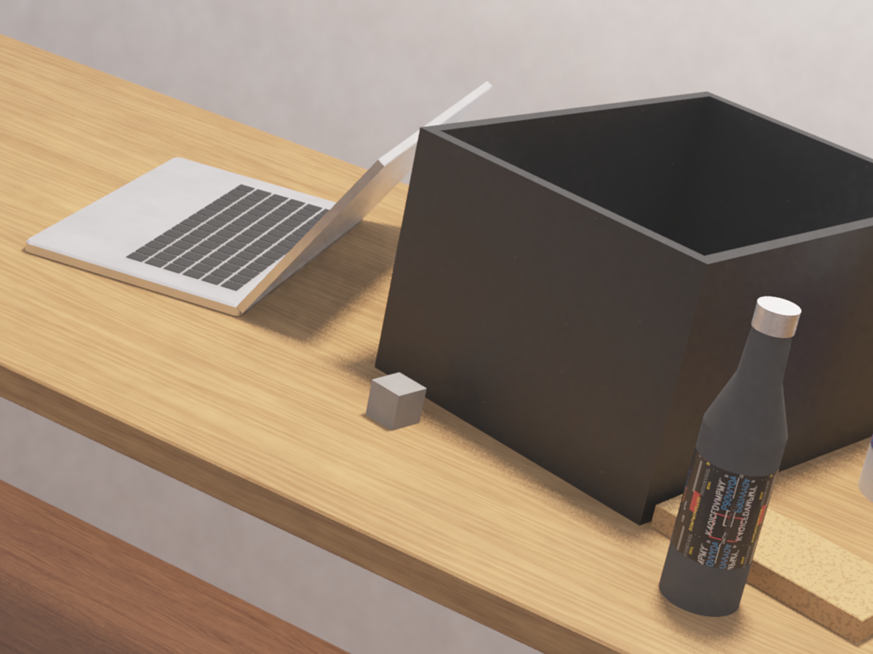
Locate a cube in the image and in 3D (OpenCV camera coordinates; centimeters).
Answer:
(396, 401), at (-3.2, 6.0, 151.3)

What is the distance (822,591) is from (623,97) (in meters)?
1.074

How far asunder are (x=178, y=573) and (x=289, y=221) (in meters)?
1.146

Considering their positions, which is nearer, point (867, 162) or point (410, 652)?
point (867, 162)

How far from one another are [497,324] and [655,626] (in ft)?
1.022

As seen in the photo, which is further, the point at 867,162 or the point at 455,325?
the point at 867,162

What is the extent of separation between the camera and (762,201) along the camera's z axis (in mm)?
1789

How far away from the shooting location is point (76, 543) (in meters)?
2.914

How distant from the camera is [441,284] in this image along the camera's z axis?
61.24 inches

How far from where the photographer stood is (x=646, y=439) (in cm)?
143.2

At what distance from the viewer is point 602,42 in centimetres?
232.2

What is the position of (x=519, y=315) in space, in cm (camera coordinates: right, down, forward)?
(6.6, -0.9, 150.1)

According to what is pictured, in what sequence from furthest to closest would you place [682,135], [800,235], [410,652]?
[410,652]
[682,135]
[800,235]

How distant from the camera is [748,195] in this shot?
1.798 m

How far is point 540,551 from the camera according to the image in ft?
4.544

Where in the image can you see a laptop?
(219, 227)

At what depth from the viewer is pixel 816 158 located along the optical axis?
1739 mm

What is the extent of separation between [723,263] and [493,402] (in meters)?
0.250

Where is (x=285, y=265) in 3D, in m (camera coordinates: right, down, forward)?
(-0.131, -0.053, 1.638)
